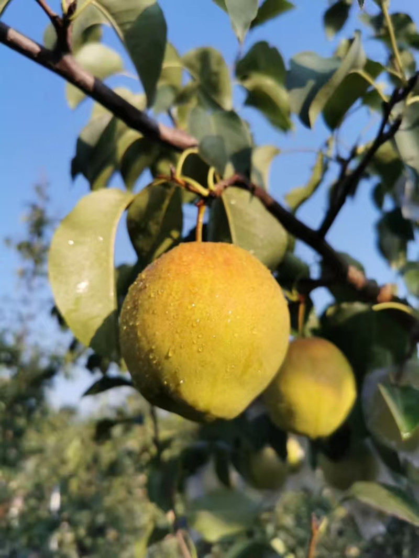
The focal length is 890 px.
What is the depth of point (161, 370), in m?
0.38
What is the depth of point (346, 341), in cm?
56.5
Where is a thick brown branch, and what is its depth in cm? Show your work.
Position in the image: (315, 243)
Edges: (231, 177), (386, 301)
Size in the image = sqrt((386 - 231)^2 + (301 - 177)^2) = 198 px
Actual size ≈ 11.3 cm
Distance = focal length * actual size / size in the image = 890 * 11.3 / 198 = 50.8 cm
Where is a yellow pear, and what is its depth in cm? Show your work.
Position in the image: (204, 331)
Edges: (182, 414), (225, 244)
Size in the image = sqrt((225 - 182)^2 + (414 - 244)^2) = 175 px
Actual size ≈ 7.7 cm
Distance = focal length * actual size / size in the image = 890 * 7.7 / 175 = 39.2 cm
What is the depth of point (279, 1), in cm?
53.8
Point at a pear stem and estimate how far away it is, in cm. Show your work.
Position in the image: (200, 220)
Edges: (198, 242), (201, 200)
Size in the image = sqrt((201 - 198)^2 + (242 - 200)^2) = 42 px
Actual size ≈ 2.1 cm
Distance = focal length * actual size / size in the image = 890 * 2.1 / 42 = 44.5 cm
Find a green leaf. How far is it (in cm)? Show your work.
Position in the image: (88, 269)
Edges: (86, 344), (90, 193)
Size in the image = sqrt((90 - 86)^2 + (344 - 193)^2) = 151 px
Actual size ≈ 7.3 cm
Distance = focal length * actual size / size in the image = 890 * 7.3 / 151 = 43.0 cm
